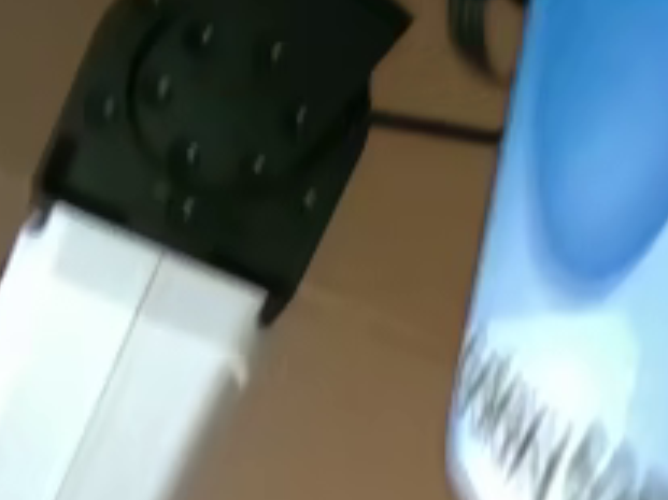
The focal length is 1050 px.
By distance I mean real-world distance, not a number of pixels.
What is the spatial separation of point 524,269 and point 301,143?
5.49 inches

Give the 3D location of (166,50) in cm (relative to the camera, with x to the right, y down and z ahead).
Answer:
(-3.3, -4.2, 23.8)

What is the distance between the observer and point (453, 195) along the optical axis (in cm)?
89.9

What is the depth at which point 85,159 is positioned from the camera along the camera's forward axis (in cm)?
24.6

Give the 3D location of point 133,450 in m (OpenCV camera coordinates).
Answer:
(-0.046, 0.049, 0.268)

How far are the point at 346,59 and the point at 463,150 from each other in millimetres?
671

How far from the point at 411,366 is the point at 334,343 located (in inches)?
2.68

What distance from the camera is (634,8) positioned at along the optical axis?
0.09 metres

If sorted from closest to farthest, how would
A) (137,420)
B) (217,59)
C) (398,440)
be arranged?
1. (217,59)
2. (137,420)
3. (398,440)

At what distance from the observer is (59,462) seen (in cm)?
26.9

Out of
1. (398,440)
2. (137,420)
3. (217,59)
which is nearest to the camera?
(217,59)

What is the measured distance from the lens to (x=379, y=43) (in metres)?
0.23

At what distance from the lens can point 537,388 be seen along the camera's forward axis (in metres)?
0.09

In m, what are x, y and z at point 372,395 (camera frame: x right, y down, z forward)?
(0.036, 0.124, 0.909)

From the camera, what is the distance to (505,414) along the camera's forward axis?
10.2 cm

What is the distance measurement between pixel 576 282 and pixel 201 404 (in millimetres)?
188

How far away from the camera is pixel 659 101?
7.7 cm

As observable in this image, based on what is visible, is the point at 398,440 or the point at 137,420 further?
the point at 398,440

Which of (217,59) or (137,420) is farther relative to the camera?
(137,420)

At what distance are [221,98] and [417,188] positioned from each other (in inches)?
26.22

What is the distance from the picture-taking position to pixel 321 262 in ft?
2.96

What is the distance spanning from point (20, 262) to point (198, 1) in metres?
0.07
